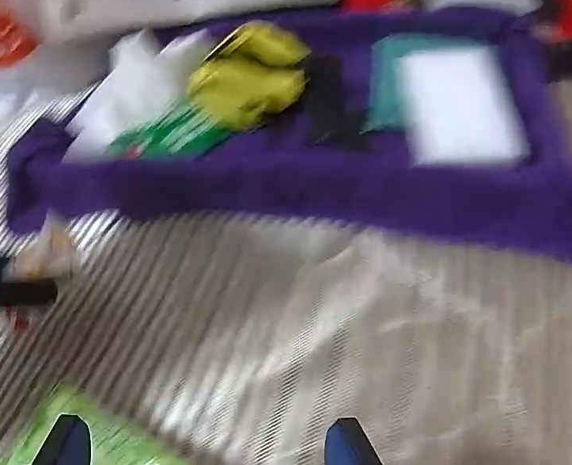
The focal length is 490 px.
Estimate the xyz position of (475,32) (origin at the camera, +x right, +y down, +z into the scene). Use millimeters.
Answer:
(150, -157, 337)

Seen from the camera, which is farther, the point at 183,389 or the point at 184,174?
the point at 184,174

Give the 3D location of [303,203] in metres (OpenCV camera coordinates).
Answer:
(0.009, -0.015, 0.249)

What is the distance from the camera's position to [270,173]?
24.4cm

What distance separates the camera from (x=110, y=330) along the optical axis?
230 mm

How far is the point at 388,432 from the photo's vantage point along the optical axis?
168mm

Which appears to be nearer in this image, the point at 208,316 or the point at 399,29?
the point at 208,316

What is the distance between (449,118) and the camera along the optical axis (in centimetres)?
23.6

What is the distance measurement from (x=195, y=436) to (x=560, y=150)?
21.4 centimetres

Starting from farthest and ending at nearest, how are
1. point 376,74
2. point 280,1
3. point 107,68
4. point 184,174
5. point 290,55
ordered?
point 107,68, point 280,1, point 290,55, point 376,74, point 184,174

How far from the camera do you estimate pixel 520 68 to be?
0.289 meters

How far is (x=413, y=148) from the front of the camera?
0.907ft

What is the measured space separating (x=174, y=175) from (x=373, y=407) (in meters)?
0.162

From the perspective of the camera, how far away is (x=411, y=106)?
0.810 feet

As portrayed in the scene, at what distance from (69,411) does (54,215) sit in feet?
0.601

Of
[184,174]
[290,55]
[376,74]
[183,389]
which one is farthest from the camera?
[290,55]

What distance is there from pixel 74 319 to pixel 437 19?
0.336 meters

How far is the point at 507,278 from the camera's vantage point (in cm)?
20.9

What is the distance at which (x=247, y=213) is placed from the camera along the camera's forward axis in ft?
0.869

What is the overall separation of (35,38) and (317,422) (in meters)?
0.431

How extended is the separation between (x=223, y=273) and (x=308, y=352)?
6.6 cm

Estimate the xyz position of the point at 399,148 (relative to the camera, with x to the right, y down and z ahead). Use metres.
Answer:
(0.067, -0.050, 0.279)

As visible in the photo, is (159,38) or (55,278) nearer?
(55,278)
